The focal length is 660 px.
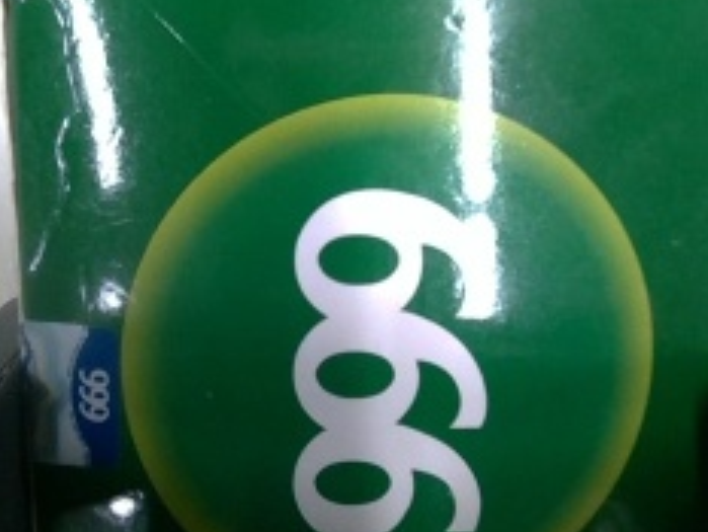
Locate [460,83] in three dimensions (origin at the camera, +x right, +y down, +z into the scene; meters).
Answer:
(0.010, -0.018, 0.068)

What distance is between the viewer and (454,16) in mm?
67

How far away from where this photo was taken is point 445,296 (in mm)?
70

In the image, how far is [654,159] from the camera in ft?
0.23

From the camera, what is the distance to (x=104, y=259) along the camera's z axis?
67mm

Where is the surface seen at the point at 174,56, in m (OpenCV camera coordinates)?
(-0.018, -0.021, 0.065)

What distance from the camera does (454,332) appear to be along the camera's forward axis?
0.232 ft

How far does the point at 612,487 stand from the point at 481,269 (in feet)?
0.10

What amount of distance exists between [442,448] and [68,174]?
4.9 centimetres

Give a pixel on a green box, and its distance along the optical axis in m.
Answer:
(387, 98), 0.067 m

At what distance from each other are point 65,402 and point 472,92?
0.05 metres

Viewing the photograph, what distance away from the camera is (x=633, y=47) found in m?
0.07

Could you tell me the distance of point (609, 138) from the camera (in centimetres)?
7.0

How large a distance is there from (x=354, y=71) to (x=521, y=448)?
4.4 centimetres

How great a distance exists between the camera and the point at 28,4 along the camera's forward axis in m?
0.06
